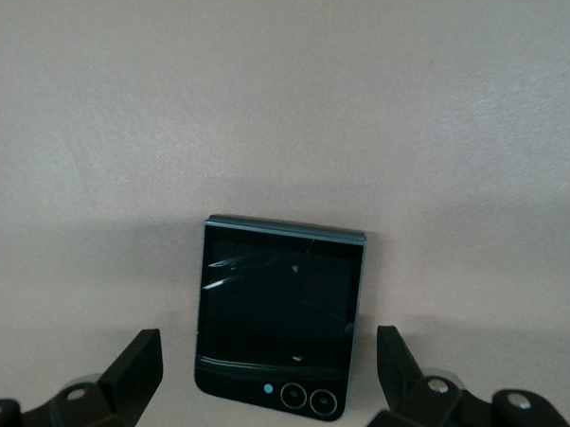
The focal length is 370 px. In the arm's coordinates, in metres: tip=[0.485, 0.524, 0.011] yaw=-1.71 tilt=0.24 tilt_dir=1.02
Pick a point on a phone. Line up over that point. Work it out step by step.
Phone: at (277, 294)
Going straight down, the gripper lands at: (269, 334)
Gap right in the image ≈ 0.006 m
Gap up in the image ≈ 0.021 m
Image right, in the arm's axes = (cos(yaw), sin(yaw)) = (cos(-1.71), sin(-1.71)) = (-0.139, -0.990)
Image up, in the arm's axes = (-sin(yaw), cos(yaw)) = (0.990, -0.139)
Move = gap right × image right + gap up × image up = 0.006 × (-0.139, -0.990) + 0.021 × (0.990, -0.139) = (0.020, -0.009) m
Target = tip + move = (0.485, 0.524) + (0.020, -0.009) = (0.505, 0.515) m
Length of the move = √(0.020² + (-0.009)²) = 0.022 m
Already lined up (within 0.02 m)? 0.022 ≥ 0.02, so no
